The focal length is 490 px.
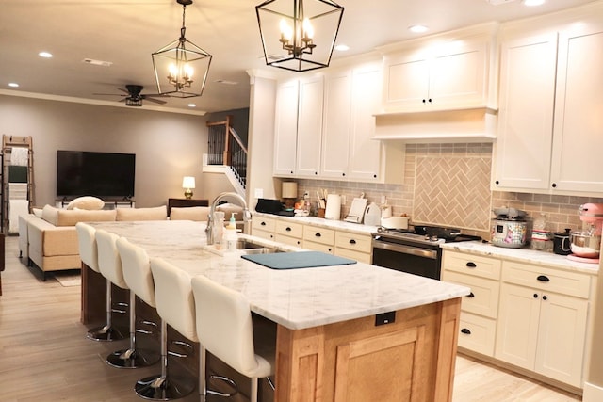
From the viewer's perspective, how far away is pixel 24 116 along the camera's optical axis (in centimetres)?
991

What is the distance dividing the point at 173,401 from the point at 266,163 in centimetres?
393

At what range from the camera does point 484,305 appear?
3881 mm

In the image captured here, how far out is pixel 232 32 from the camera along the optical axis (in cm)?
471

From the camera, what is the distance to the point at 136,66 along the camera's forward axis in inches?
259

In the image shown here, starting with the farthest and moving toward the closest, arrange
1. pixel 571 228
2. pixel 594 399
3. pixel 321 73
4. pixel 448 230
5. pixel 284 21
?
pixel 321 73 → pixel 448 230 → pixel 571 228 → pixel 594 399 → pixel 284 21

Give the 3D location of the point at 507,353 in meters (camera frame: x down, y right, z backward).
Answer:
(1.17, 1.57, -3.75)

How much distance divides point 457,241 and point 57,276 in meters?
4.90

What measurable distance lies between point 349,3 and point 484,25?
1197mm

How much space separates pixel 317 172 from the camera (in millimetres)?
5969

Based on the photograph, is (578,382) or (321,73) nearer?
(578,382)

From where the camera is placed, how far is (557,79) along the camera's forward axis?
3703 mm

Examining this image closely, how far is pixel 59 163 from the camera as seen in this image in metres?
10.1

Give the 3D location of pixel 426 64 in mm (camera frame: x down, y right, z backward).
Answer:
(-1267, 1158, -4555)

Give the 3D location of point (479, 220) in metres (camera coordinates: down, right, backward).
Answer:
(0.18, 1.64, -4.54)

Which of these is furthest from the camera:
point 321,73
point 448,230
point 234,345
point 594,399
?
point 321,73

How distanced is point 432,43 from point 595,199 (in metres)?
1.92

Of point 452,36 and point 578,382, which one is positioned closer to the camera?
point 578,382

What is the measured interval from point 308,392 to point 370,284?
71cm

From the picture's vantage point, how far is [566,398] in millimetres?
3359

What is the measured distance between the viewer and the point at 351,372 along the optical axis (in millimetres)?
2133

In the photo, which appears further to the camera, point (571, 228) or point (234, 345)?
point (571, 228)

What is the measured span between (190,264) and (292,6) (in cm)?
224
